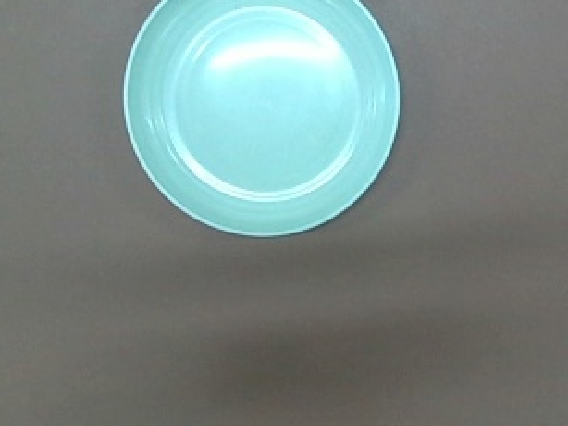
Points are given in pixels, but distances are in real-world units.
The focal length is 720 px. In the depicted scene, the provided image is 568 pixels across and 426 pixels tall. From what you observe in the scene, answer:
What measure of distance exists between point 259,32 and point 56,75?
156 mm

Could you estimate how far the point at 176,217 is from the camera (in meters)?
0.557

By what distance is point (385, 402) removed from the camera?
56.9cm

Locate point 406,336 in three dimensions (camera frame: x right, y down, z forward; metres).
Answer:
(0.097, 0.096, 0.560)

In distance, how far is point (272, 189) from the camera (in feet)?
1.779

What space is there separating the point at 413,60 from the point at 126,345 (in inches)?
12.28

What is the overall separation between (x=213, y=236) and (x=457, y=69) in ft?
0.736

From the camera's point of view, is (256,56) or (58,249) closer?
(256,56)

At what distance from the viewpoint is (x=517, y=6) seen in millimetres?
519

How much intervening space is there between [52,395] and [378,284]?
0.272 metres

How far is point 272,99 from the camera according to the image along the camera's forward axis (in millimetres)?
534

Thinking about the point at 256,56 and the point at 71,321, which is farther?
the point at 71,321

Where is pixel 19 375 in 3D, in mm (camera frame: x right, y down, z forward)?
(-207, 127, 582)

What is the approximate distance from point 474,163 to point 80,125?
0.299 m

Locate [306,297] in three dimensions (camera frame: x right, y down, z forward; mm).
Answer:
(18, 65, 560)

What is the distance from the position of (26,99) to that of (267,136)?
183 mm

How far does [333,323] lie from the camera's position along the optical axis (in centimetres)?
56.2

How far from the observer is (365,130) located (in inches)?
20.76

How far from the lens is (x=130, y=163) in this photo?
0.553 metres

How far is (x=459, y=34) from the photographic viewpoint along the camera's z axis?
52.4 centimetres
